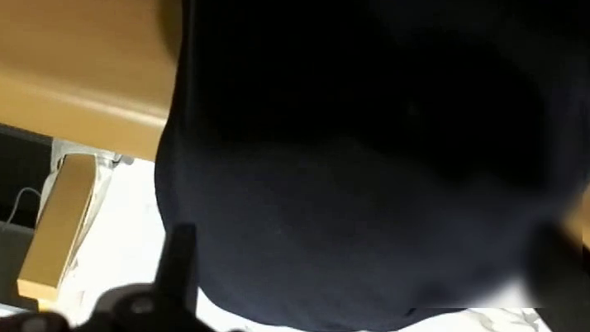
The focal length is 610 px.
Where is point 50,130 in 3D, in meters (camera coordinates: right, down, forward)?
(-0.363, -0.053, 0.879)

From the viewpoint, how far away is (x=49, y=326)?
104mm

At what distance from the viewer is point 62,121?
0.856m

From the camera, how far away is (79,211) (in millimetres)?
1039

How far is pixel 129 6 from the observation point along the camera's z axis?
81.9 cm

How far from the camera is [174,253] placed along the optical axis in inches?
5.39

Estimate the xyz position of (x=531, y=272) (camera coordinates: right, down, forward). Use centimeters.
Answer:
(6.1, 2.8, 16.1)

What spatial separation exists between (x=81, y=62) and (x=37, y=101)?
90 mm

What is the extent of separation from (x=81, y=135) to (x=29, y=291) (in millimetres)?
289

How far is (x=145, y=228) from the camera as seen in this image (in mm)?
1307

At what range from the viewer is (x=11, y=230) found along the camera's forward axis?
2.587 metres

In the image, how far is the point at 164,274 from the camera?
0.128 m

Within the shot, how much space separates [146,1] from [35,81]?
185 millimetres

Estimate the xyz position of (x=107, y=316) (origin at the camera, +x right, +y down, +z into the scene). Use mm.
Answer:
(-35, 28, 111)

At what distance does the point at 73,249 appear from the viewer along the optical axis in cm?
101.8

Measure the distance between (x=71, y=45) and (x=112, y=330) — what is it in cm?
76.4
